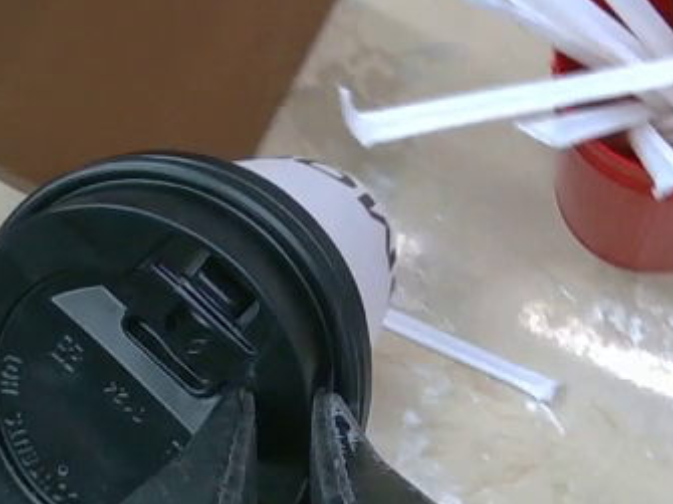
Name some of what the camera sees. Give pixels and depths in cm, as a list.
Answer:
- takeout coffee (161,356): 14.9 cm

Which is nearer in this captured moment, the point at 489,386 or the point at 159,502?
the point at 159,502

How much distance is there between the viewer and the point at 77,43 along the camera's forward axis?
0.339 meters

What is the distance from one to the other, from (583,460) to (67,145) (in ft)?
1.020

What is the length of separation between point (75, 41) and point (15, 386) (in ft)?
0.720

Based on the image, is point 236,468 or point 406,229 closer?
point 236,468

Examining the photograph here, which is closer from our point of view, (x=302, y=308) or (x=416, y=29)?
(x=302, y=308)

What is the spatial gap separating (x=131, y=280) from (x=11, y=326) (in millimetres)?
32

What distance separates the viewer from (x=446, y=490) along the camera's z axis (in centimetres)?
44.1

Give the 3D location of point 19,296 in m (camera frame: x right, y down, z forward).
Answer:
(-0.063, 0.009, 0.153)

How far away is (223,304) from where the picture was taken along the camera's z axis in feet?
0.465

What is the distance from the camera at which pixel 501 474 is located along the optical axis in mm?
435

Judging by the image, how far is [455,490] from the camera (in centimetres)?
44.0

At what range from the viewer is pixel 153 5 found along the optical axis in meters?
0.373

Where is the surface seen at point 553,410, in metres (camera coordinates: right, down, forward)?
(0.119, 0.088, 0.436)

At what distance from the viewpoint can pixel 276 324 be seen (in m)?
0.137

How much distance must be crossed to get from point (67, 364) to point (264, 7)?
342mm

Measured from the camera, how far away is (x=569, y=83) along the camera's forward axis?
313 millimetres
